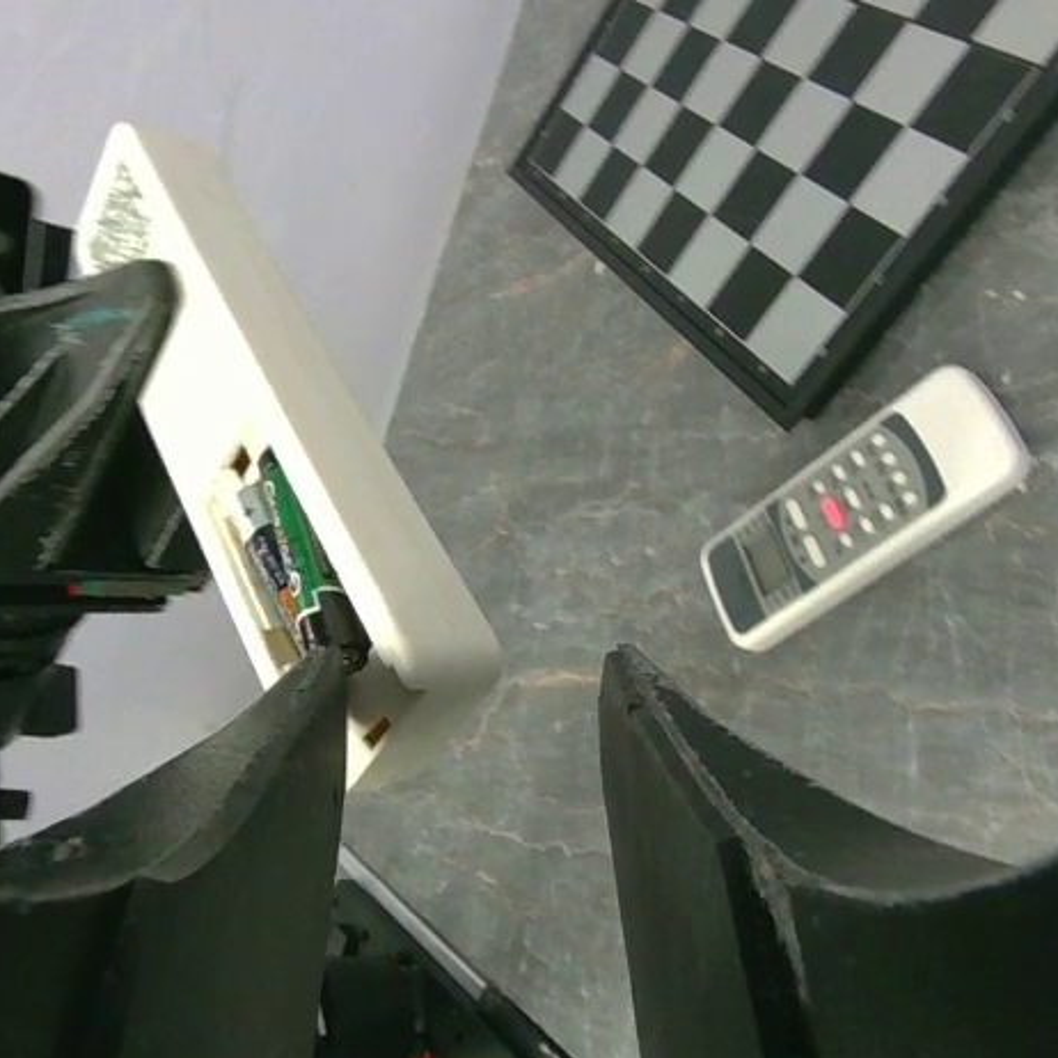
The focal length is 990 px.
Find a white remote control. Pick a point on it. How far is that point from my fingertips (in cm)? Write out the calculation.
Where the fingertips would meet: at (474, 664), depth ≈ 15.0 cm
White remote control: at (930, 459), depth ≈ 36.0 cm
Ahead = object depth - fingertip depth = 36.0 - 15.0 = 21.0 cm
Right of the fingertips ≈ 16.4 cm
Down from the fingertips ≈ -5.1 cm
Distance = √(ahead² + right² + down²) = √(21.0² + 16.4² + (-5.1)²) = 27.1 cm
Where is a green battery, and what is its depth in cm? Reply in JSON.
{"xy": [324, 605], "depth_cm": 15.3}
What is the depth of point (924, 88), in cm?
39.5
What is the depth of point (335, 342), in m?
0.76
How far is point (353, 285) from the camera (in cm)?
76.0
